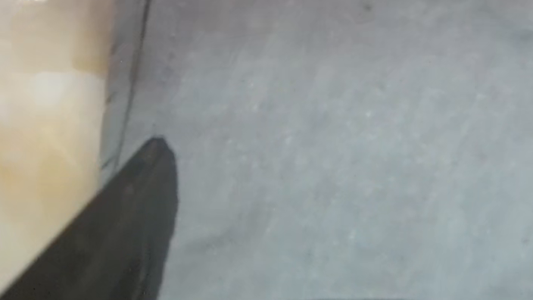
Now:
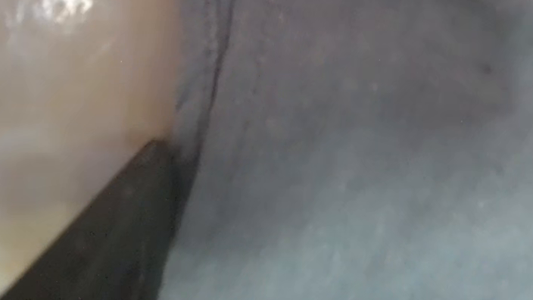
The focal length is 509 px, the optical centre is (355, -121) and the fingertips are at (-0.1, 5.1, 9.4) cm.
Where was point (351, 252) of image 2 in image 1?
[266, 161]
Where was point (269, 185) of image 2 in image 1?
[193, 106]
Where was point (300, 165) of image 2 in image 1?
[218, 89]
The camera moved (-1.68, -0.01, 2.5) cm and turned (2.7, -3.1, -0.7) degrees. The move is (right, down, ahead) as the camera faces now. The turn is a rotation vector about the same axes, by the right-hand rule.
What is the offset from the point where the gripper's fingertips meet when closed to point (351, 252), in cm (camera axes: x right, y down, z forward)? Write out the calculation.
Same point in image 1: (266, 161)
Lens distortion: small
Corrected for the turn = (266, 161) rotated by (-2.7, 3.1, 0.7) degrees = (288, 190)
Disparity in x = 288 - 351 = -63 px
Pixels from centre = 288 - 355 = -67 px
Depth = (focal length · move right - pixels from centre · move ahead) / disparity = (509 · (-1.68) - (-67) · 2.5) / (-63) = (-855.12 - (-167.5)) / (-63) = -687.62 / (-63) = 10.9 cm
Right of the camera ≈ -0.1 cm
Down from the camera ≈ 7.5 cm
From the fingertips = (right, down, depth) - fingertips = (-0.1, 7.5, 10.9) - (-0.1, 5.1, 9.4) = (0.0, 2.4, 1.5) cm
Between the fingers? no
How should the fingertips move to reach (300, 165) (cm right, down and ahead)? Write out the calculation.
Same point in image 1: (218, 89)
Lens distortion: small
Corrected for the turn = (218, 89) rotated by (-2.7, 3.1, 0.7) degrees = (242, 113)
Disparity in x = 242 - 300 = -58 px
Pixels from centre = 242 - 355 = -113 px
Depth = (focal length · move right - pixels from centre · move ahead) / disparity = (509 · (-1.68) - (-113) · 2.5) / (-58) = (-855.12 - (-282.5)) / (-58) = -572.62 / (-58) = 9.9 cm
Right of the camera ≈ -1.1 cm
Down from the camera ≈ 5.2 cm
From the fingertips = (right, down, depth) - fingertips = (-1.1, 5.2, 9.9) - (-0.1, 5.1, 9.4) = (-1.0, 0.1, 0.5) cm
Between the fingers? yes
